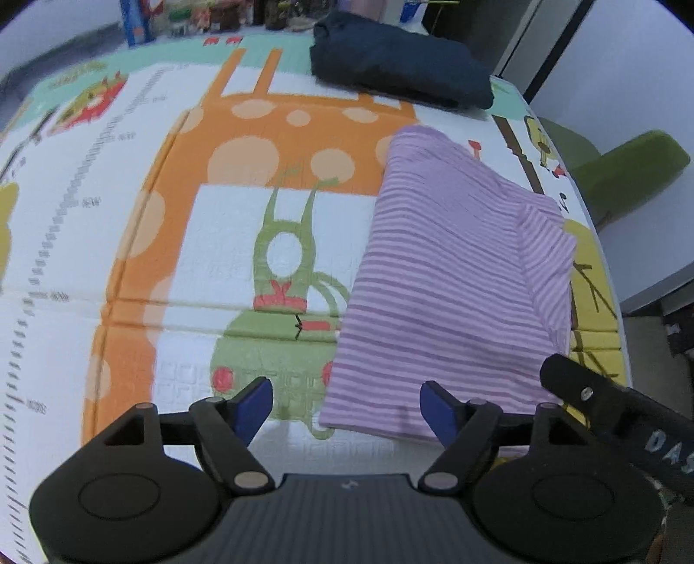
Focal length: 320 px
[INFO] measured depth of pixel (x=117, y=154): 0.288 m
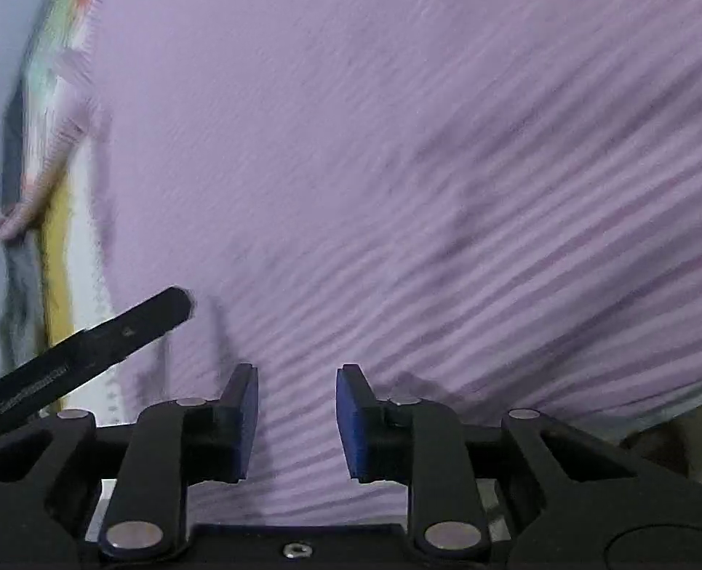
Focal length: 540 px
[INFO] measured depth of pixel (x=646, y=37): 0.128 m
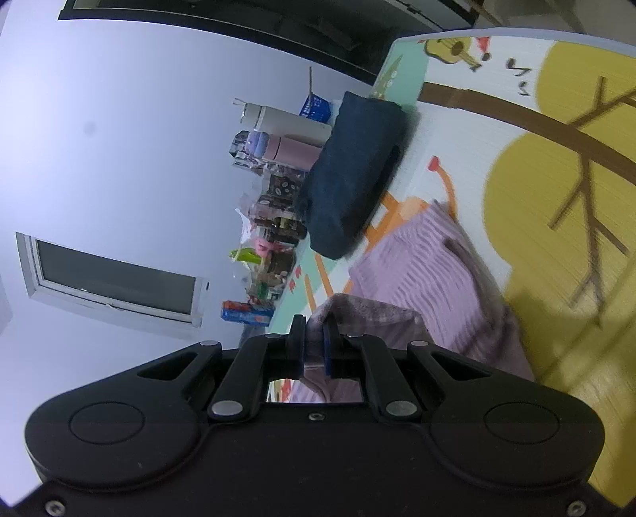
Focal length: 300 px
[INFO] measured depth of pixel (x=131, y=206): 1.369 m
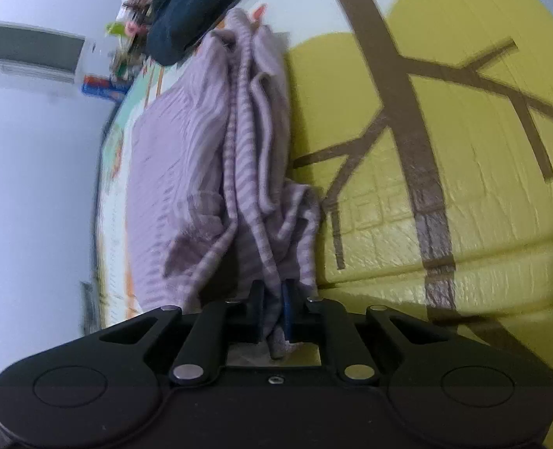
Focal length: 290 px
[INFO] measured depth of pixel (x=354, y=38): 0.148 m
